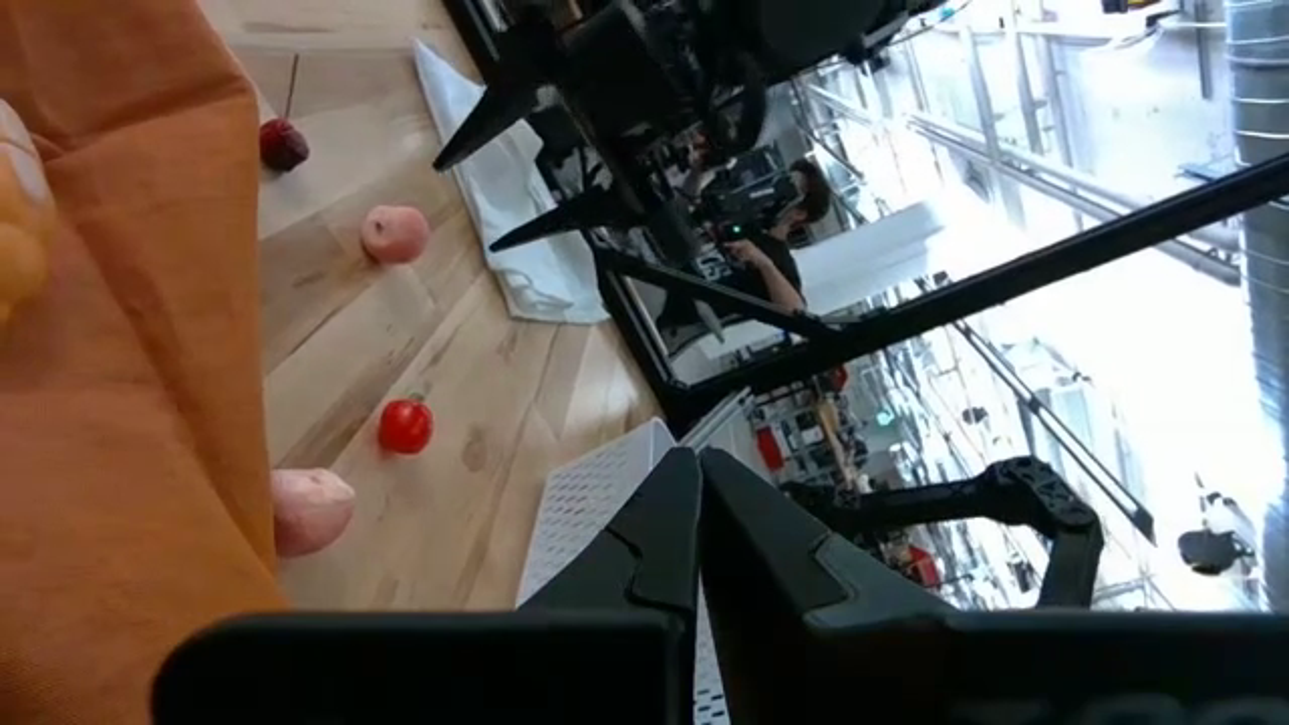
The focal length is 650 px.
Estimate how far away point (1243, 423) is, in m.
2.96
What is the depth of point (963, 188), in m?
4.37
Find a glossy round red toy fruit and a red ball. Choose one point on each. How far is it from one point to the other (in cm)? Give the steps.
Glossy round red toy fruit: at (405, 431), depth ≈ 30.1 cm
Red ball: at (284, 148), depth ≈ 29.9 cm
Offset in the image plane ≈ 14.3 cm
Depth offset = 30.1 - 29.9 = 0.2 cm
Distance = sqrt(offset in the image plane^2 + depth offset^2) = sqrt(14.3^2 + 0.2^2) = 14.3 cm
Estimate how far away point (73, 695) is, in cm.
13.0
